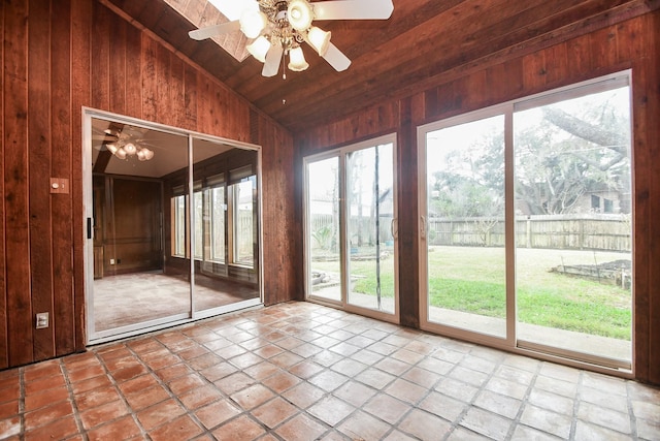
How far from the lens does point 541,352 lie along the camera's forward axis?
240 cm

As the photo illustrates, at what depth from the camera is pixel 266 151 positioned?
13.6ft

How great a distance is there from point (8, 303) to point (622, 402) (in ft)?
14.9

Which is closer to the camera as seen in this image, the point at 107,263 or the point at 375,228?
the point at 375,228

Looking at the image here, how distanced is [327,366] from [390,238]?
1.63 metres

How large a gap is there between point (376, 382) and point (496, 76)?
2.77 meters

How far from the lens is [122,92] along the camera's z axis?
2889 millimetres

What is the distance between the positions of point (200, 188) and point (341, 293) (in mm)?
2645

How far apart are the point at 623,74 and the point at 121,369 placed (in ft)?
14.4

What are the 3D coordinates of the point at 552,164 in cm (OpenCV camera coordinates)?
(189, -47, 243)

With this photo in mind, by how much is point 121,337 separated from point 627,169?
466 cm

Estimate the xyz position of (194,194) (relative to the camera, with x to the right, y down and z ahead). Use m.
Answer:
(-1.97, -0.37, 4.15)

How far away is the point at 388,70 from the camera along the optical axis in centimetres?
287

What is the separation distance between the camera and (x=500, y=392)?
1.92 meters

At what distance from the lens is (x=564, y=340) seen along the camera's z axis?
2.39 meters

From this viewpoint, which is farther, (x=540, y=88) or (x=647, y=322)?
(x=540, y=88)

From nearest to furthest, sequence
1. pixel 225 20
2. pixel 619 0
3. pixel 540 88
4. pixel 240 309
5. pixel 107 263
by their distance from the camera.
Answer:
pixel 619 0
pixel 540 88
pixel 225 20
pixel 240 309
pixel 107 263

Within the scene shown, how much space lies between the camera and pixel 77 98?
2.65m

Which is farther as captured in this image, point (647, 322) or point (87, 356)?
point (87, 356)

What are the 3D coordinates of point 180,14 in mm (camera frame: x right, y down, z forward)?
(-1412, -1944, 2703)

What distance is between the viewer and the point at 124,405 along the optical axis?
1829 mm

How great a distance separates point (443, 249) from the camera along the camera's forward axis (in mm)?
2967

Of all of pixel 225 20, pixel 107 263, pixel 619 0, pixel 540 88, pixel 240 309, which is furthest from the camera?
pixel 107 263
